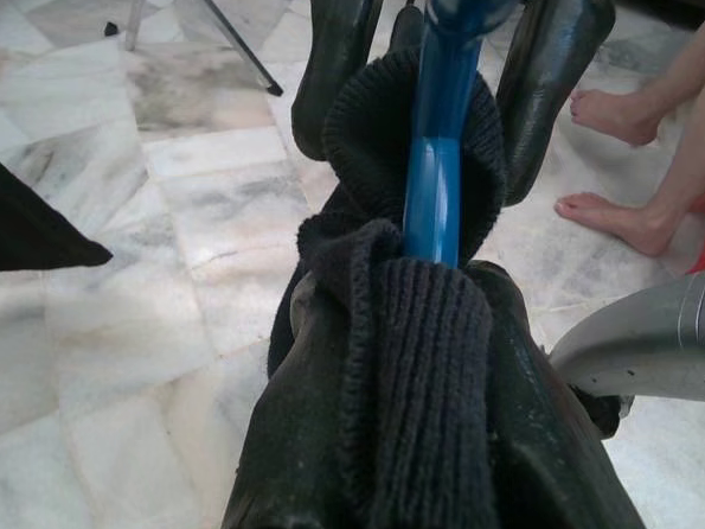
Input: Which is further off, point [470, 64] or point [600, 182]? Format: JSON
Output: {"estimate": "point [600, 182]"}
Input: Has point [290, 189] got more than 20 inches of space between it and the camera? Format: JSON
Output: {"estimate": true}
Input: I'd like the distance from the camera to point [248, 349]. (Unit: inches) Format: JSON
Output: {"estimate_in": 33.8}
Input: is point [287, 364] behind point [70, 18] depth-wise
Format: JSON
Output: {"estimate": false}
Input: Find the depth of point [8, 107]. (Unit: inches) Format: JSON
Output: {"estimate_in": 44.3}
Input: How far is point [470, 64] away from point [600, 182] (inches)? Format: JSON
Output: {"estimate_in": 44.8}
